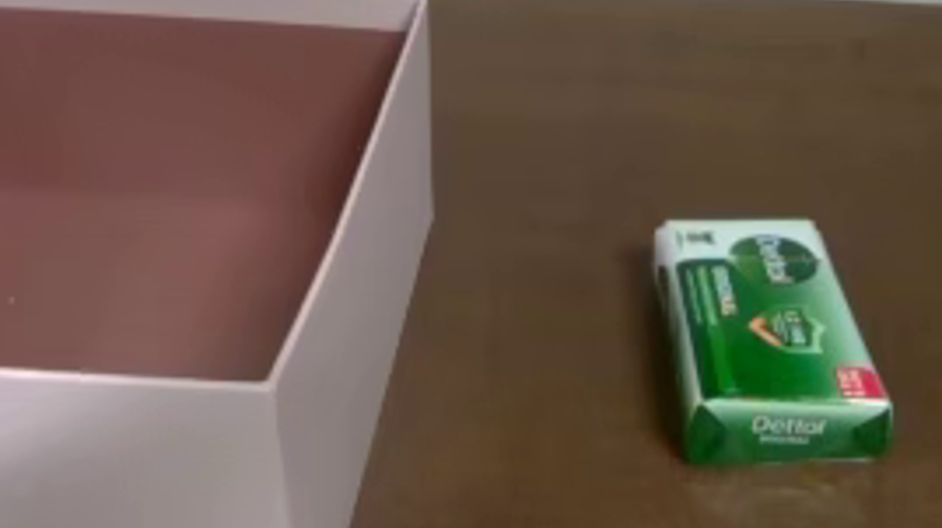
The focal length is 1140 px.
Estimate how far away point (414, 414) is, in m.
0.339
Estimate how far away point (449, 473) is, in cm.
31.9
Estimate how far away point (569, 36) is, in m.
0.571
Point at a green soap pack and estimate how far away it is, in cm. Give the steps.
Position in the image: (782, 386)
Edges: (673, 344), (859, 334)
Apparent size = √((859 - 673)² + (344 - 334)²) = 186 px
Physical size ≈ 5.5 cm
Depth = focal length · physical size / apparent size = 1140 · 5.5 / 186 = 33.7 cm
